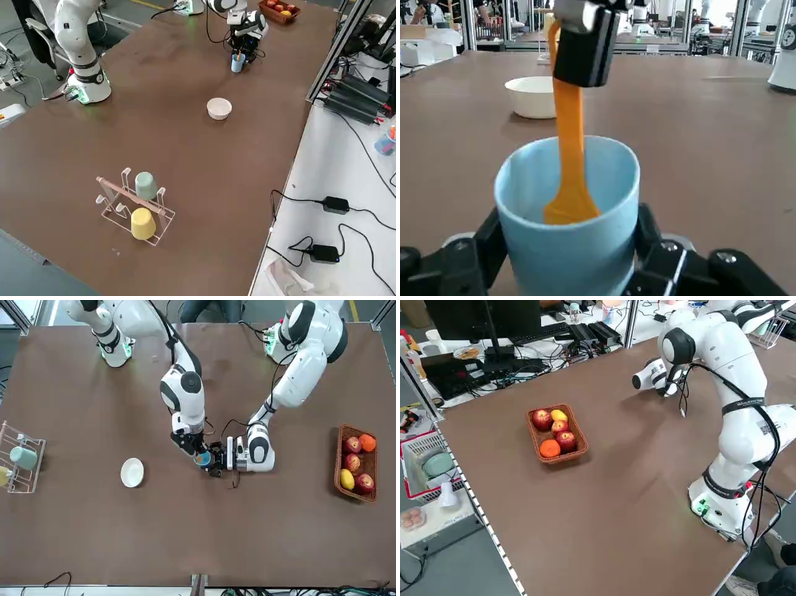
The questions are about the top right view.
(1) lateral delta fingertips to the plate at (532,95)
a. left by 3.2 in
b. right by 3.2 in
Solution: a
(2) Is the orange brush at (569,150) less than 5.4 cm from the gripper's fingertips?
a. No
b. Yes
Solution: b
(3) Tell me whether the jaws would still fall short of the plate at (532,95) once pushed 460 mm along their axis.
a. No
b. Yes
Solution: a
